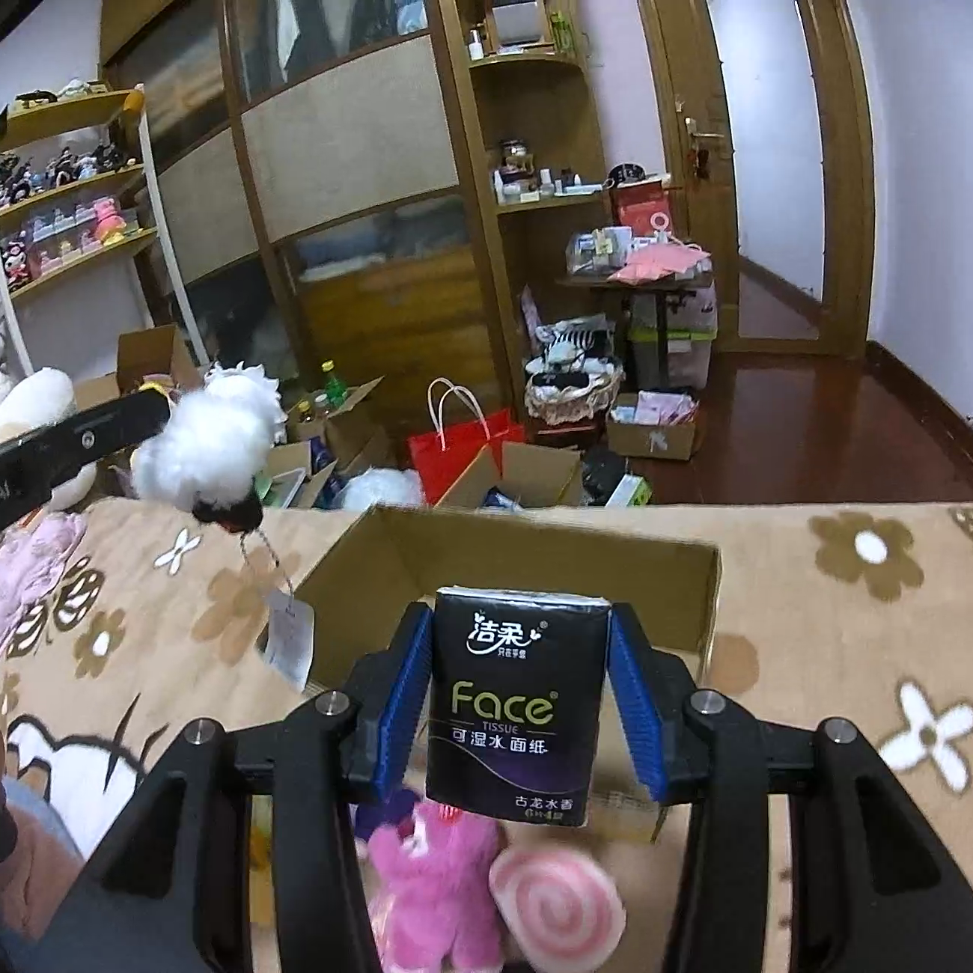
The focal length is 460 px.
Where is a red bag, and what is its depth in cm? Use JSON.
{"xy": [440, 454], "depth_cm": 90.6}
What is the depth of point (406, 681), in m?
0.086
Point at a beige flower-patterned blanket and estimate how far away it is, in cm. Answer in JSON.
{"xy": [864, 599], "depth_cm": 28.9}
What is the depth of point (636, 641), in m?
0.096
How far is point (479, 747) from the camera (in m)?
0.104
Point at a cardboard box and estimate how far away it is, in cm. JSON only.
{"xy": [536, 477], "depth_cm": 89.0}
